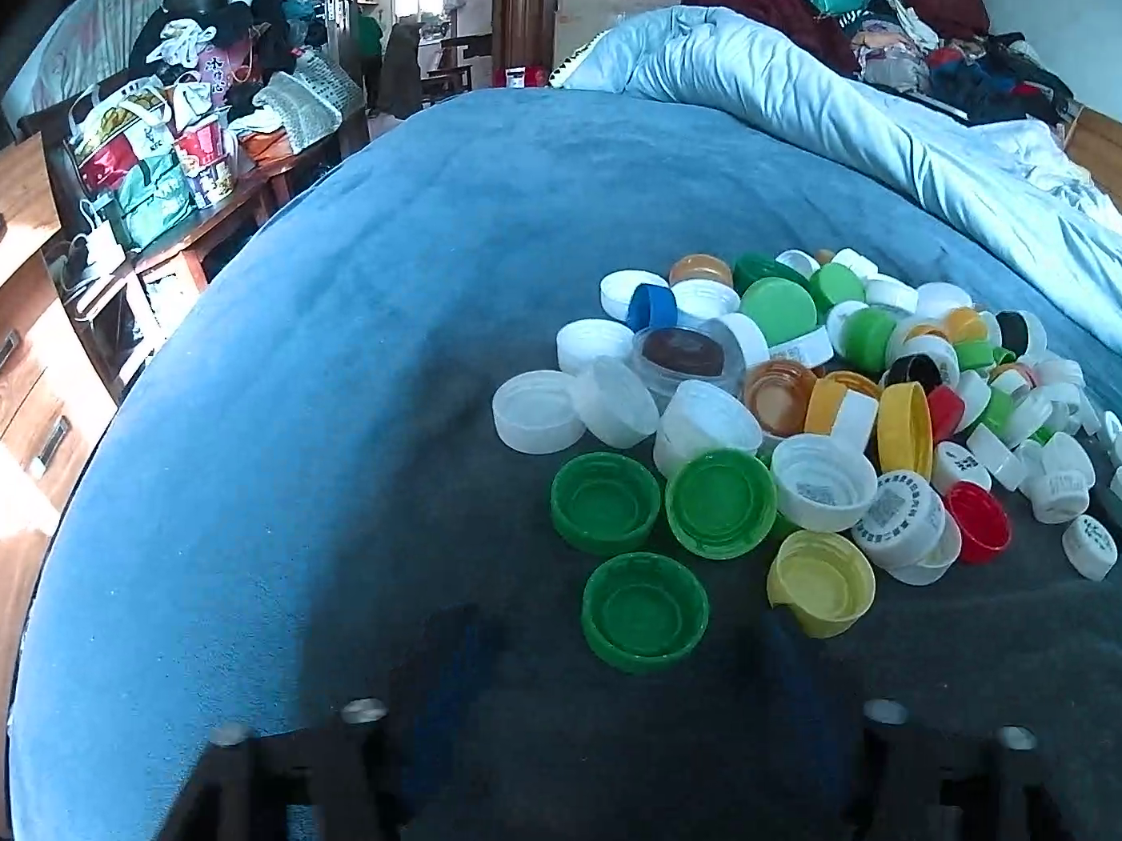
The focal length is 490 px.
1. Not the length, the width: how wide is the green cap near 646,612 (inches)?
1.2 in
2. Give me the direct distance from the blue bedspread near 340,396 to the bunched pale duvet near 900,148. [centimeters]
76.9 cm
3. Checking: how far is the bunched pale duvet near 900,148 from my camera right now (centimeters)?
50.2 cm
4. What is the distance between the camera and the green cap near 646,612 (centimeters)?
11.7 cm
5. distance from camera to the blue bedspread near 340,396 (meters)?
0.169 m
